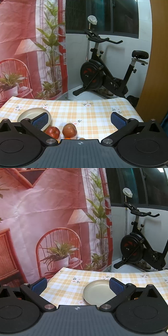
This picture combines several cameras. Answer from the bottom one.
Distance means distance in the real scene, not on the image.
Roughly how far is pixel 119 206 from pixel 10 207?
5.390 feet

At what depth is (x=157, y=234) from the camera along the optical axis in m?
1.193

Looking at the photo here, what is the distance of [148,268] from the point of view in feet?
4.462

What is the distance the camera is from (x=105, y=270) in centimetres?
122.7

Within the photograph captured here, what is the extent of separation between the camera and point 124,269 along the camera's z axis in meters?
1.485

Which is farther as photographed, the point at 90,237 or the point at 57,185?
the point at 90,237

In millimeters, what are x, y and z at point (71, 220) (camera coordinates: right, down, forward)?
(-99, -260, 746)

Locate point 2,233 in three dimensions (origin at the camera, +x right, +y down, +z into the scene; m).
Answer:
(-0.497, -0.121, 0.427)

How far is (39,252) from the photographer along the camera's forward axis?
0.635m

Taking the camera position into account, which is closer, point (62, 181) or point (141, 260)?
point (62, 181)

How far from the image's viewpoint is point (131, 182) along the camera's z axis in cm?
142.1

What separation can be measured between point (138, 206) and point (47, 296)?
1.922 m

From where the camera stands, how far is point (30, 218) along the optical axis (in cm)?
53.3

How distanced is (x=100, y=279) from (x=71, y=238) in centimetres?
42.2

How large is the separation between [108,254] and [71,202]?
0.776 m

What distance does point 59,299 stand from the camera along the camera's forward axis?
17.79 inches

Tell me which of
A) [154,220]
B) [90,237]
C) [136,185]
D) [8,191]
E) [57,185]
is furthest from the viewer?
[136,185]

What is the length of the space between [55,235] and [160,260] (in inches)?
52.00

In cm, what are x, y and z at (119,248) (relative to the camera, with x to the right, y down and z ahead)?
(68.1, -6.4, 175.9)

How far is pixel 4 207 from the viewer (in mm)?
392

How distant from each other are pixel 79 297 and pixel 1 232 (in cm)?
60.8

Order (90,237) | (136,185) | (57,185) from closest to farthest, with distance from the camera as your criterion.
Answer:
1. (57,185)
2. (90,237)
3. (136,185)

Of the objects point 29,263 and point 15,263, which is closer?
point 15,263
